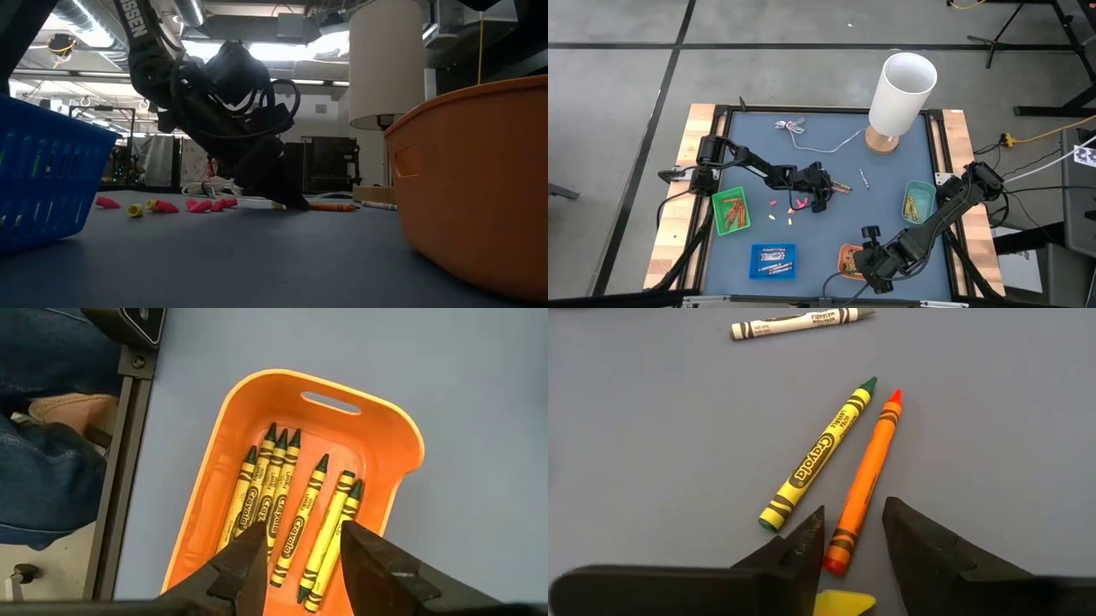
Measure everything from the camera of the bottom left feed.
[request] How far away from the fingertips is the orange tray @ (375, 417) (mm)?
[reply] 96 mm
